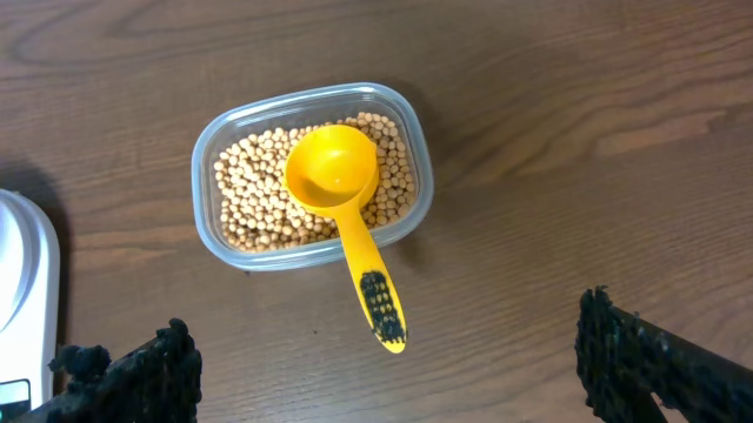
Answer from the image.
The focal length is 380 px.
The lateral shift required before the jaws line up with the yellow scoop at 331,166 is 3.2 cm left.
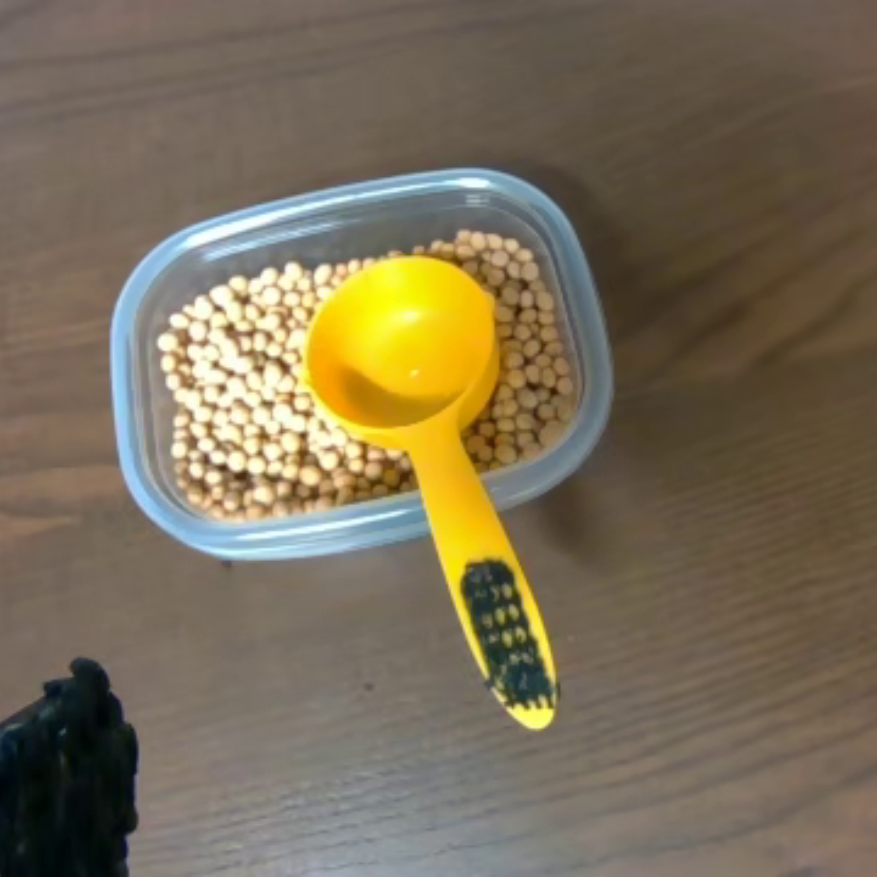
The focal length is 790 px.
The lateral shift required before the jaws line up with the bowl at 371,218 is 4.4 cm left.
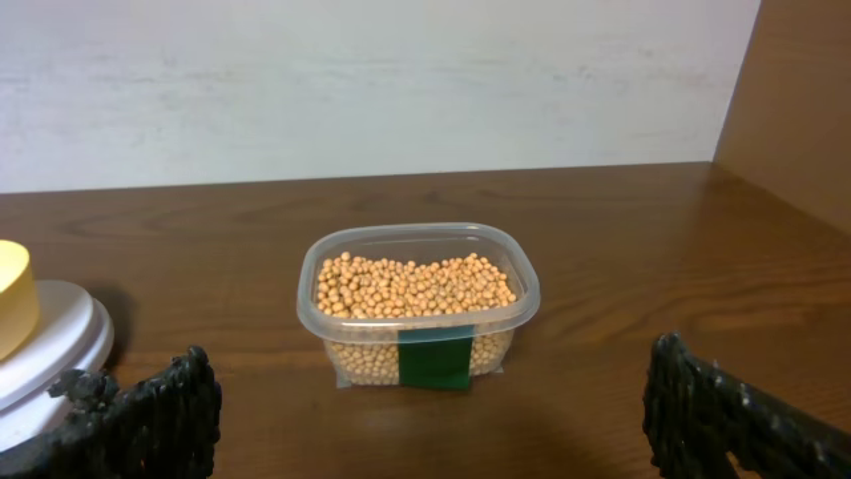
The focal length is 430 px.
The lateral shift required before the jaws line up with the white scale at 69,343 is 23.5 cm left.
